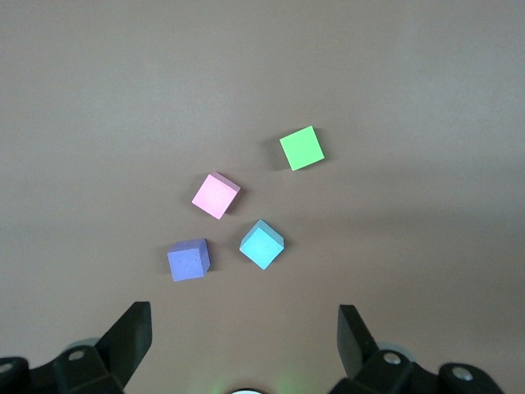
If the green block at <301, 147> were moved to the other side of the pink block at <217, 192>, which way would it travel in the picture, right or left?
Answer: left
Which way, left or right, should the view swing so the shot moves off the green block at <301, 147> and onto the pink block at <217, 192>?
Answer: left
